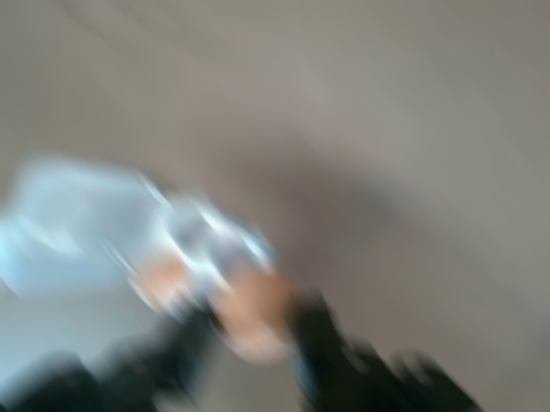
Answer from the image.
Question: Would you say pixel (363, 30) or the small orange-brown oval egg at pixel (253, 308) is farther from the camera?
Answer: pixel (363, 30)

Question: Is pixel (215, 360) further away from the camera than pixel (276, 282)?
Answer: yes

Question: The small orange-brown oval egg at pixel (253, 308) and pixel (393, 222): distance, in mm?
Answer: 205

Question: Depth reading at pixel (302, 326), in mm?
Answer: 116

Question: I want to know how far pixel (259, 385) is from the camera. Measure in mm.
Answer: 351

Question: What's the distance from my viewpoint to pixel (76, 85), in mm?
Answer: 322

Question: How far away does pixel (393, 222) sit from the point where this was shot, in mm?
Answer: 295

